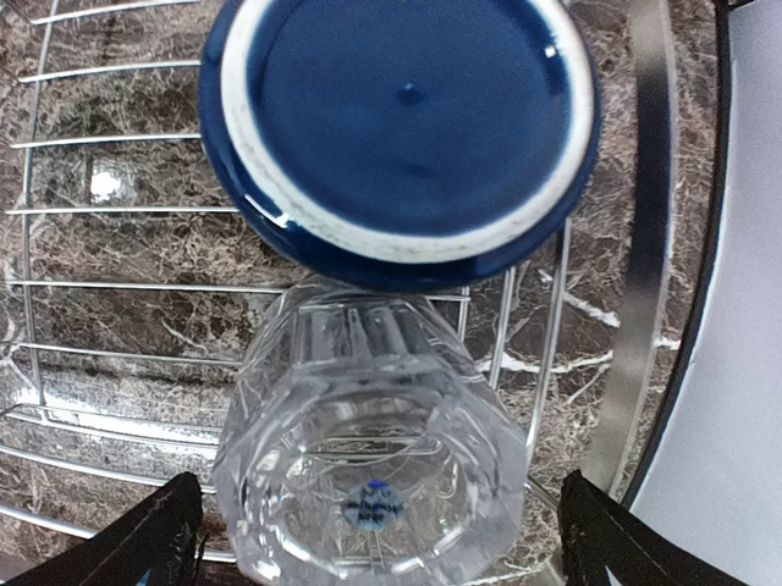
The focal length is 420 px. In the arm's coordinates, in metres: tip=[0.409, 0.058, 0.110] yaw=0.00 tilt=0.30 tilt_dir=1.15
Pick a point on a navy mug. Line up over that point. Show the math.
Navy mug: pixel (403, 110)
Going straight down, the gripper lands at: (381, 506)
Error right in the picture: about 0.003 m
Error up in the picture: about 0.087 m
Picture right, in the arm's axes = (cos(yaw), sin(yaw)) = (cos(0.00), sin(0.00)) = (1.000, 0.000)
Picture up, in the arm's axes = (-sin(yaw), cos(yaw)) = (0.000, 1.000)
Move = error right * picture right + error up * picture up = 0.003 * (1.000, 0.000) + 0.087 * (0.000, 1.000) = (0.003, 0.087) m
New position = tip + move = (0.409, 0.058) + (0.003, 0.087) = (0.412, 0.145) m
Distance to move = sqrt(0.003^2 + 0.087^2) = 0.087 m
Lined up before moving (within 0.02 m)? 0.087 >= 0.02, so no
